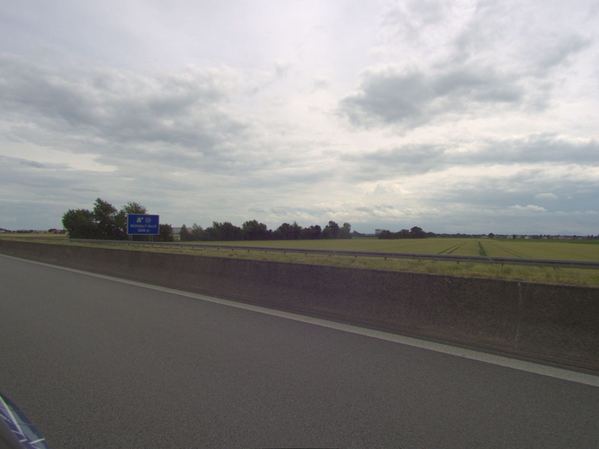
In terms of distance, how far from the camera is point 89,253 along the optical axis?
14.4 metres

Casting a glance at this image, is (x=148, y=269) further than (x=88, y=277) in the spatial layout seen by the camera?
No

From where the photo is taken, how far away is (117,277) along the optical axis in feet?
38.8

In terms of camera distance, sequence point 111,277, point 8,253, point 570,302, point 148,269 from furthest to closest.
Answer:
1. point 8,253
2. point 111,277
3. point 148,269
4. point 570,302

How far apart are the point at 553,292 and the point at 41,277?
14011 mm

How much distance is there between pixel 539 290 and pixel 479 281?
674mm

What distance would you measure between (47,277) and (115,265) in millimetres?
2095

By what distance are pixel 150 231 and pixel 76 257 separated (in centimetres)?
3443

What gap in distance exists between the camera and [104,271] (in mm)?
12742

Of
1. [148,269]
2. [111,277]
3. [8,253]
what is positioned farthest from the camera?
[8,253]

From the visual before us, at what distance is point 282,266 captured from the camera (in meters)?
7.30

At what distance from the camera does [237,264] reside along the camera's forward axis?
8254 mm

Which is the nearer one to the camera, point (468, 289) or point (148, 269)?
point (468, 289)

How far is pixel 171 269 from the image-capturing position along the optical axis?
10.1 meters

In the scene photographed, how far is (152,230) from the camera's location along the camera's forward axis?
48326 millimetres

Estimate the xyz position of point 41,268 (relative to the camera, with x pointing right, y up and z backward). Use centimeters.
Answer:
(-1043, -172, -1521)

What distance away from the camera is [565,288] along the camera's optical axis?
4259mm

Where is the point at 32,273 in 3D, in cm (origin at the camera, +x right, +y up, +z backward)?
(-941, -169, -1329)

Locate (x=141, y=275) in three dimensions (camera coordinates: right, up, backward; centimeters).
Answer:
(-462, -146, -1102)

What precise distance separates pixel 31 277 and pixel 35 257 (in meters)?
8.09

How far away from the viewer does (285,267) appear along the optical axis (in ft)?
23.7

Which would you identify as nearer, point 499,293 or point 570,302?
point 570,302

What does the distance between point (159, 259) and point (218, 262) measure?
110 inches
